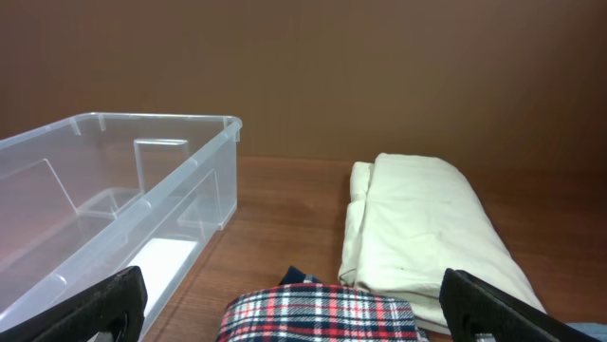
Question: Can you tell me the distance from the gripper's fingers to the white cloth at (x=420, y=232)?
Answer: 29.2 centimeters

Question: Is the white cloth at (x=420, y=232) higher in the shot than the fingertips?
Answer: yes

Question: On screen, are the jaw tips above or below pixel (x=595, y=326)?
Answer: above

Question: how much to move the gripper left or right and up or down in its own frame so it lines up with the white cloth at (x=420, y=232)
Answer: 13.5 centimeters right, 13.9 centimeters down

